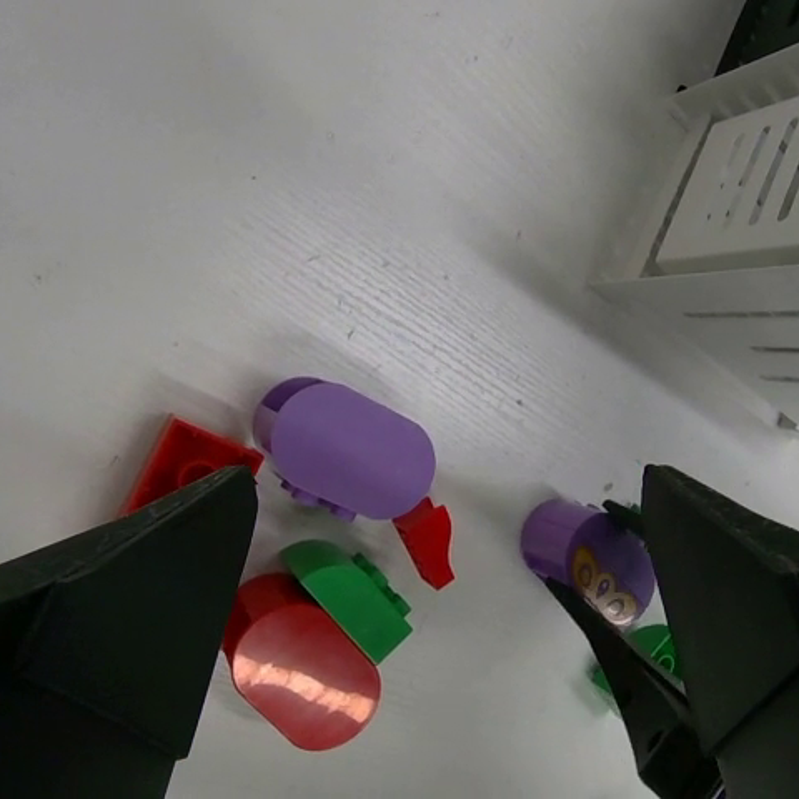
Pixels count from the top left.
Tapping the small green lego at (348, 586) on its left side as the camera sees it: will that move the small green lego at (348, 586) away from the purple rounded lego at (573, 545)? No
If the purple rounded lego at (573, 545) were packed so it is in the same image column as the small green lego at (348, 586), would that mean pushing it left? Yes
